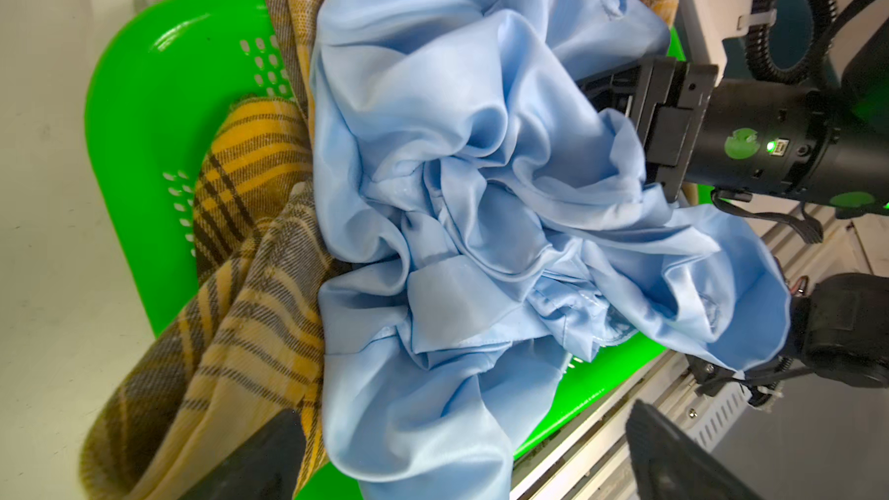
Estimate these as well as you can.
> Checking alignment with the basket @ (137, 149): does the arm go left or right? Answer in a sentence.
To center on the basket @ (137, 149), the arm must translate left.
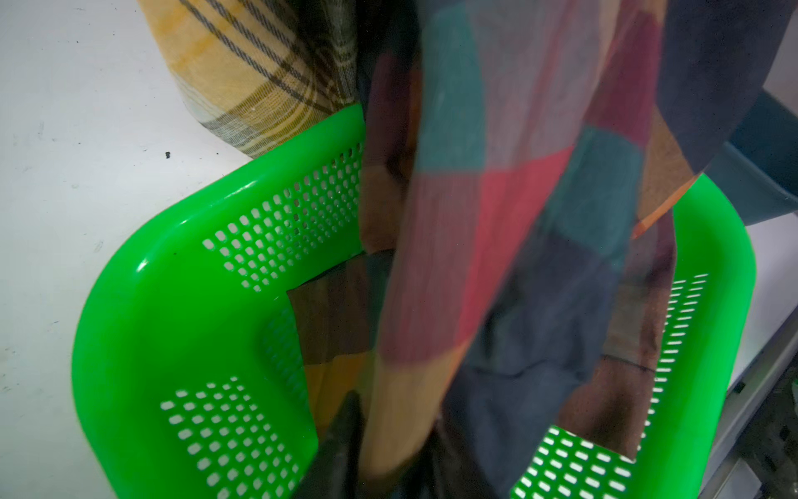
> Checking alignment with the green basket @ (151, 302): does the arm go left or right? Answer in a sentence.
To center on the green basket @ (151, 302), the arm must translate left.
